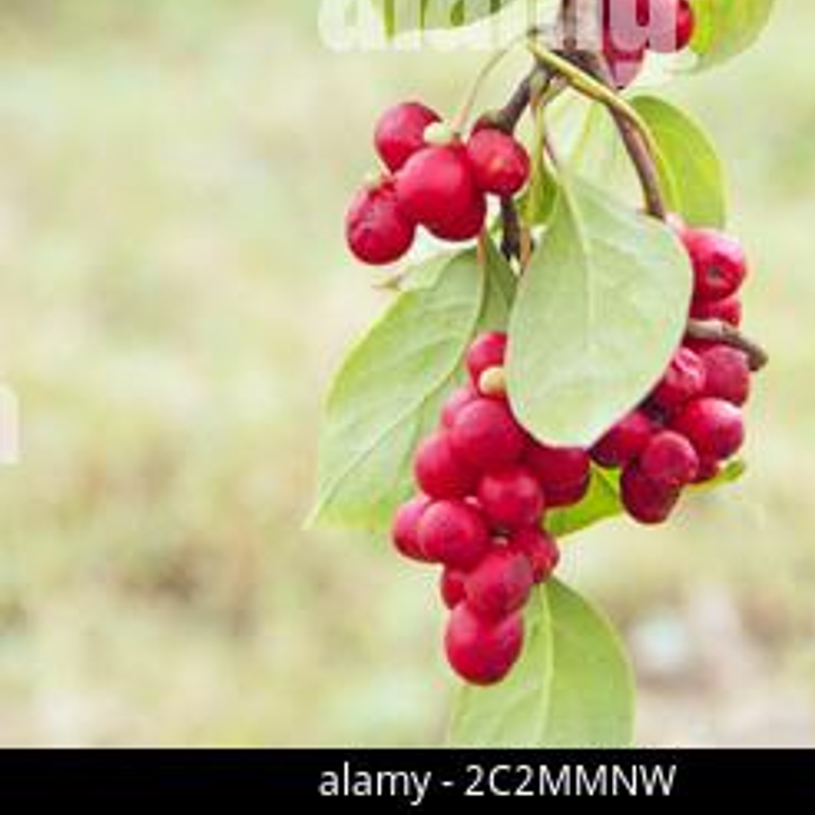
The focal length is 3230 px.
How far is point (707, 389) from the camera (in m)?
0.355
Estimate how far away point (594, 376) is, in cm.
33.9
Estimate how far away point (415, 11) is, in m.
0.370
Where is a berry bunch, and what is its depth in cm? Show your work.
Position in the image: (488, 515)
Edges: (482, 684), (491, 336)
Apparent span = sqrt((491 - 482)^2 + (684 - 336)^2) = 348 px
True span: about 3.8 cm
Depth = focal length * true span / apparent span = 3230 * 3.8 / 348 = 35.3 cm
